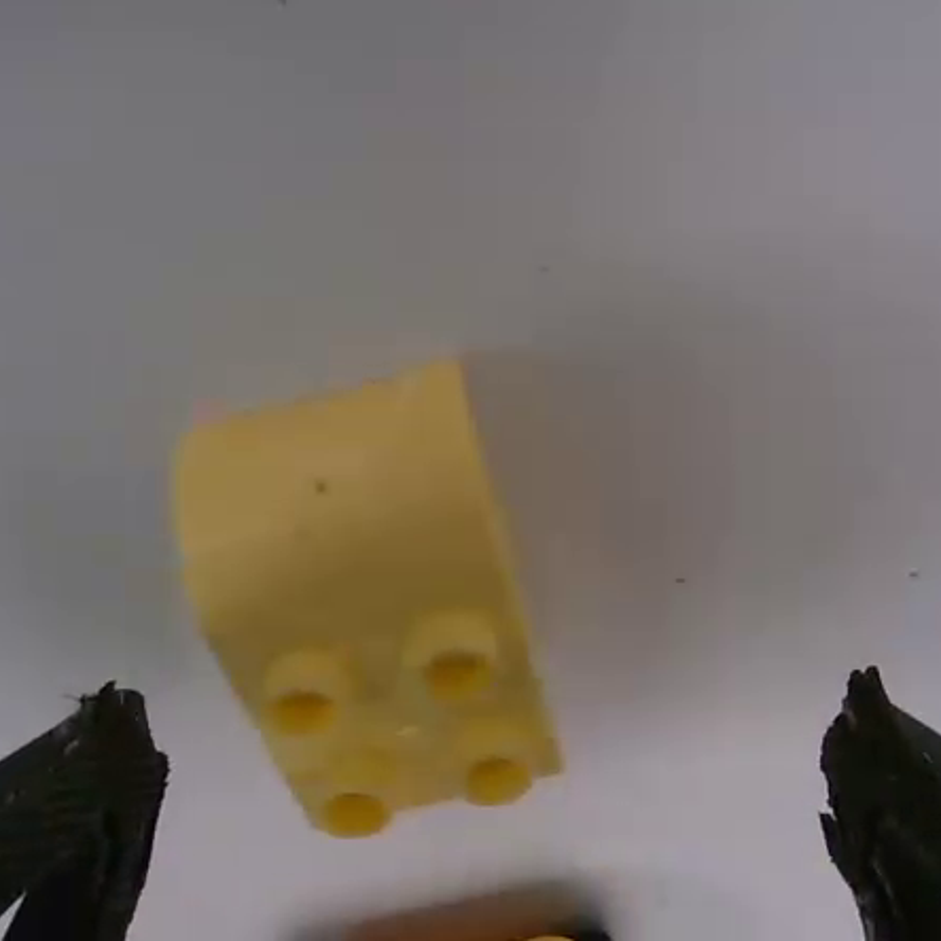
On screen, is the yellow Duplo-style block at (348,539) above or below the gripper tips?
above
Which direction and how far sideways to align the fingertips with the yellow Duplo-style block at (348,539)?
0.5 inches left
